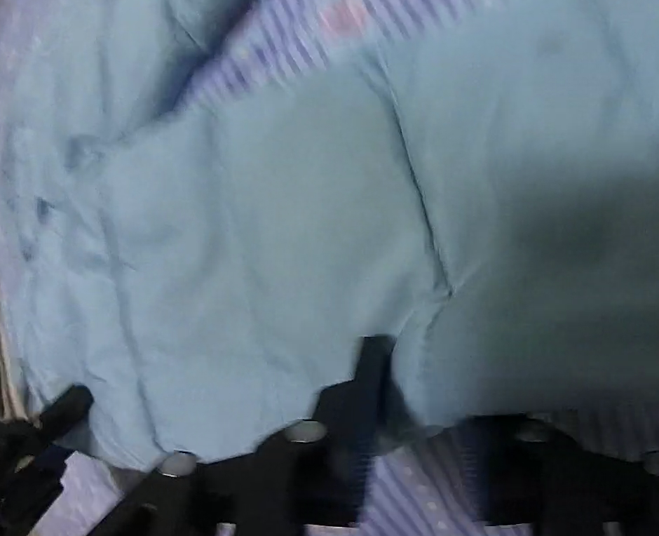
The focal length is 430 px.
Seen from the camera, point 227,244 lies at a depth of 6 in.
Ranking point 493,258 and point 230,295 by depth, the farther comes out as point 230,295.
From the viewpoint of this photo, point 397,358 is 4 in away.
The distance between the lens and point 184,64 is 7 in.
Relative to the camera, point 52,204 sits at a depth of 9 in.
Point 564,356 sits 3 in from the camera.
